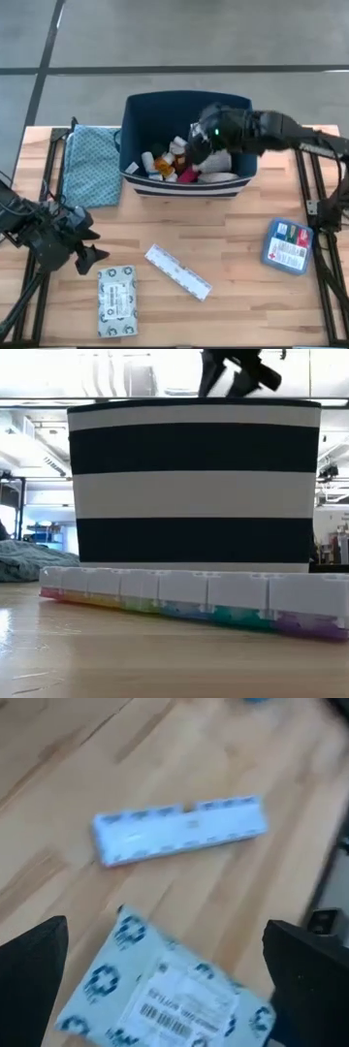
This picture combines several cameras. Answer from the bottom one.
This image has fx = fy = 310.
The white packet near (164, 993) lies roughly 19.9 centimetres from the fingertips.
